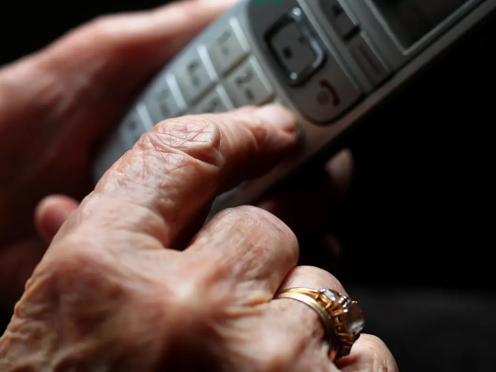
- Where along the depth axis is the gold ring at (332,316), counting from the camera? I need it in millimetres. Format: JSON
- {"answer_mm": 195}
